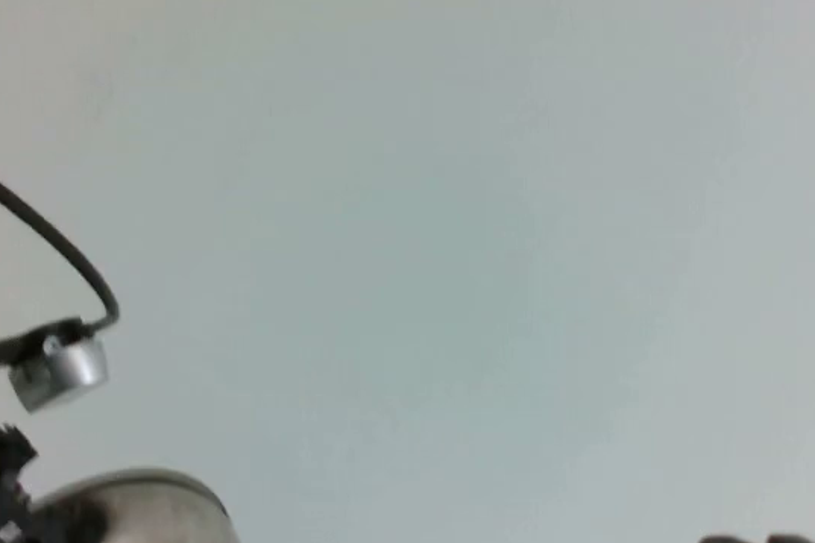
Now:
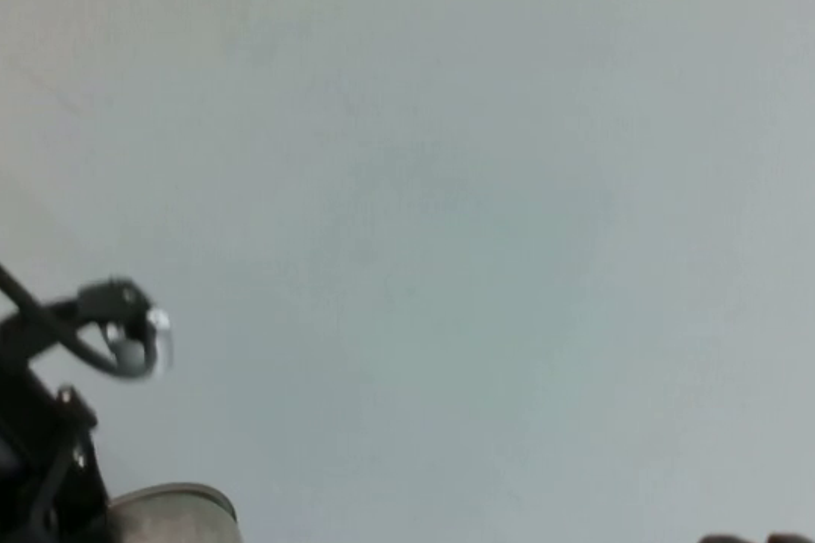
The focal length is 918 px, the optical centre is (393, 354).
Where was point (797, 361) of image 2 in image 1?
[776, 487]
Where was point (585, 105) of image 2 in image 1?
[558, 240]
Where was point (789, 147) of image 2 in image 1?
[755, 280]
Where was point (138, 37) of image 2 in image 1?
[134, 178]
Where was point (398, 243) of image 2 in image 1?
[384, 370]
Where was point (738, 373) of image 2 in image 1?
[719, 499]
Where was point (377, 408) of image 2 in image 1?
[367, 533]
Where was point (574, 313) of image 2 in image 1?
[557, 438]
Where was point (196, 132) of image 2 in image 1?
[189, 267]
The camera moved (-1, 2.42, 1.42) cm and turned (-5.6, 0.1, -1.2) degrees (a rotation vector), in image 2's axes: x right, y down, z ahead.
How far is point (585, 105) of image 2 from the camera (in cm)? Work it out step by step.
In image 1: (558, 240)
Lens distortion: small
Corrected for the turn = (558, 240) rotated by (5.6, -0.1, 1.2) degrees = (562, 151)
Shift in y = 151 − 105 = 46 px
Pixels from centre = 151 − 354 = -203 px
Depth = (focal length × move down − pixels from centre × move ahead) / shift = (918 × 2.42 − (-203) × 1.42) / 46 = (2221.56 − (-288.26)) / 46 = 2509.82 / 46 = 54.6 cm
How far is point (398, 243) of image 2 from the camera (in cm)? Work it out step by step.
In image 1: (384, 370)
Lens distortion: small
Corrected for the turn = (384, 370) rotated by (5.6, -0.1, 1.2) degrees = (383, 280)
Shift in y = 280 − 243 = 37 px
Pixels from centre = 280 − 354 = -74 px
Depth = (focal length × move down − pixels from centre × move ahead) / shift = (918 × 2.42 − (-74) × 1.42) / 37 = (2221.56 − (-105.08)) / 37 = 2326.64 / 37 = 62.9 cm
